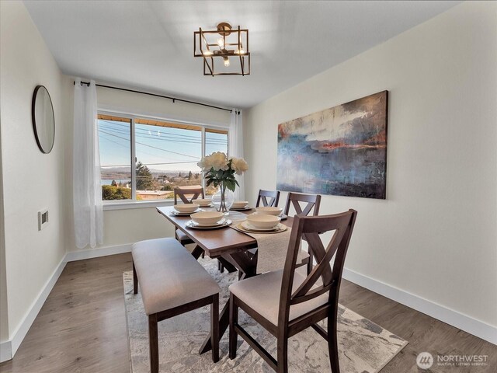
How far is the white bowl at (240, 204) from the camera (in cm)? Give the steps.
Edge pixels: (231, 204), (248, 204)
True size ≈ 15.6 cm
Size in the image = 248 - 231 = 17 px
Focal length ≈ 220 px
Depth = focal length · true size / size in the image = 220 · 15.6 / 17 = 201.9 cm
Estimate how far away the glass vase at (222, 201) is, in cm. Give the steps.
Edge pixels: (228, 188), (217, 210)
True size ≈ 20.1 cm
Size in the image = √((228 - 217)² + (210 - 188)²) = 25 px
Depth = focal length · true size / size in the image = 220 · 20.1 / 25 = 176.9 cm
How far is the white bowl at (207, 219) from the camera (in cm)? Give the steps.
Edge pixels: (190, 216), (224, 216)
True size ≈ 21.6 cm
Size in the image = 224 - 190 = 34 px
Depth = focal length · true size / size in the image = 220 · 21.6 / 34 = 139.8 cm
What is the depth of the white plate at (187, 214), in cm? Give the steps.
Edge pixels: (170, 211), (202, 210)
True size ≈ 26.3 cm
Size in the image = √((202 - 170)² + (211 - 210)²) = 32 px
Depth = focal length · true size / size in the image = 220 · 26.3 / 32 = 180.8 cm
